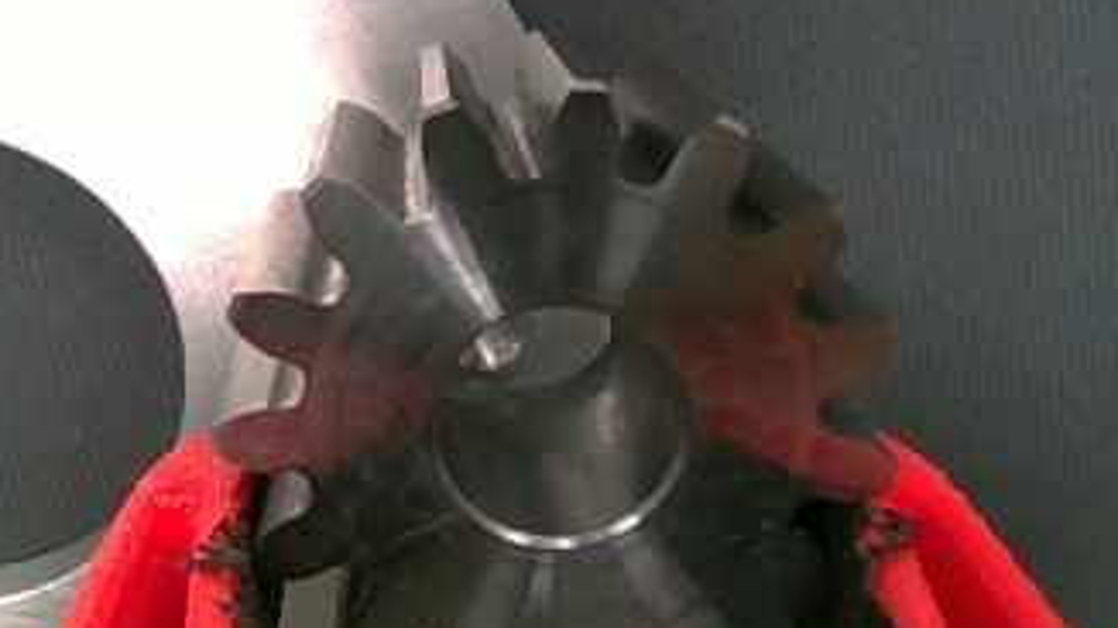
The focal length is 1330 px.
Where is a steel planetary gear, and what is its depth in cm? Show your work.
Pixel: (567, 314)
Endpoints: (296, 199), (742, 548)
Span in pixels = sqrt((742 - 296)^2 + (548 - 199)^2) = 566 px
Actual span ≈ 3.5 cm
Depth = focal length * actual span / span in pixels = 1330 * 3.5 / 566 = 8.2 cm
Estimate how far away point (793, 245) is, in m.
0.078
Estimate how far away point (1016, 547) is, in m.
0.151
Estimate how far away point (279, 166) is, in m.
0.128
